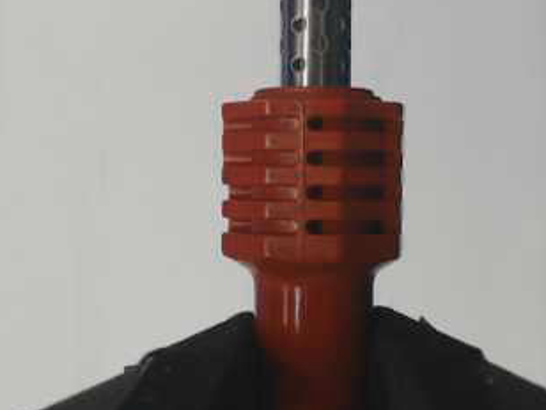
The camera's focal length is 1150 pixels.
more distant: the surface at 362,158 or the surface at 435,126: The surface at 435,126
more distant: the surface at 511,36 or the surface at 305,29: The surface at 511,36
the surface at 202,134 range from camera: 32 cm
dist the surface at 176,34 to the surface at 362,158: 17 cm
